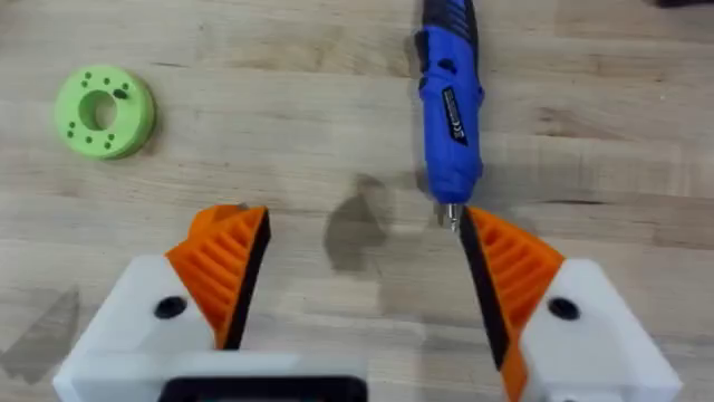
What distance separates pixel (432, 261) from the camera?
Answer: 38.4 cm
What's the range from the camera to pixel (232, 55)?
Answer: 39.5 cm
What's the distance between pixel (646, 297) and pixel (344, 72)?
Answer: 34.8 cm
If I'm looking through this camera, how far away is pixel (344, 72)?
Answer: 38.9 cm
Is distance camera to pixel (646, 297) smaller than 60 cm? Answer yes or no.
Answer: yes
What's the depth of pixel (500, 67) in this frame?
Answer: 38.1 cm
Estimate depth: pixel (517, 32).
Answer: 38.0 cm
